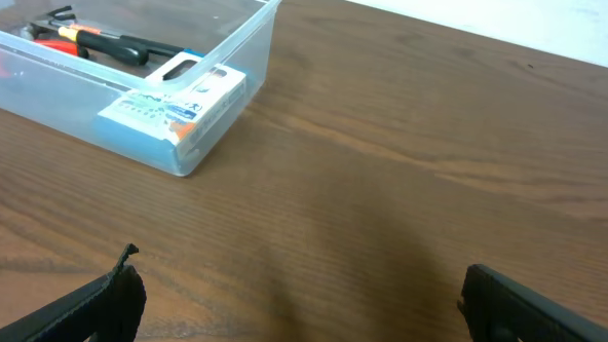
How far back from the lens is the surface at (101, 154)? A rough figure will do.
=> 28 cm.
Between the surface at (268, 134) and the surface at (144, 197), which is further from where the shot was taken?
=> The surface at (268, 134).
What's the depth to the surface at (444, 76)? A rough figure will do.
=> 43 cm.
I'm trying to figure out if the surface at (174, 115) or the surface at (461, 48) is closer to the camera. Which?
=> The surface at (174, 115).
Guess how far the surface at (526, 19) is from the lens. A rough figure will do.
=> 52 cm.
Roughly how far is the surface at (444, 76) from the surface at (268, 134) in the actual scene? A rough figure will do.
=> 26 cm.
